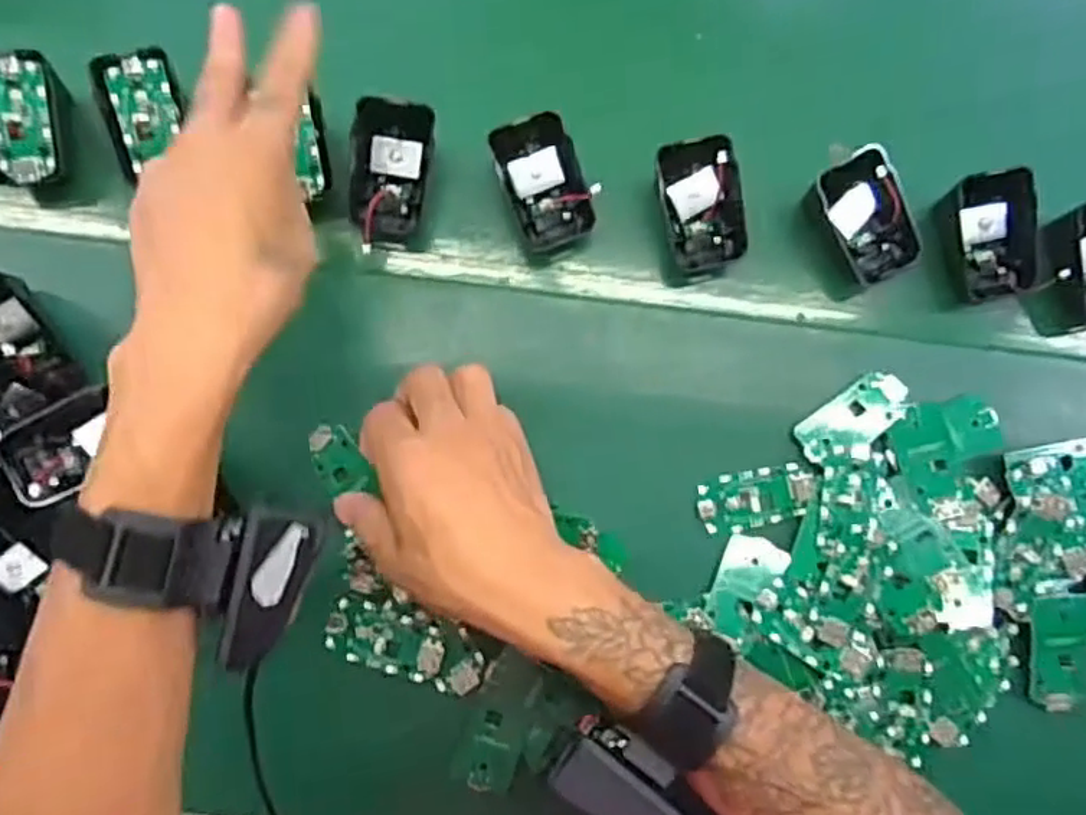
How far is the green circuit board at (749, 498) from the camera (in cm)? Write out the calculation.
Opposite edges: (695, 510), (816, 488)
Real size ≈ 6.7 cm
Size in pixels = √((816 − 695)² + (510 − 488)²) = 123 px
Focal length ≈ 810 px
Depth = focal length × real size ÷ size in pixels = 810 × 6.7 ÷ 123 = 44.1 cm
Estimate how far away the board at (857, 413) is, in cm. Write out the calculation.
Opposite edges: (806, 459), (906, 385)
Real size ≈ 6.8 cm
Size in pixels = √((906 − 806)² + (459 − 385)²) = 124 px
Depth = focal length × real size ÷ size in pixels = 810 × 6.8 ÷ 124 = 44.4 cm
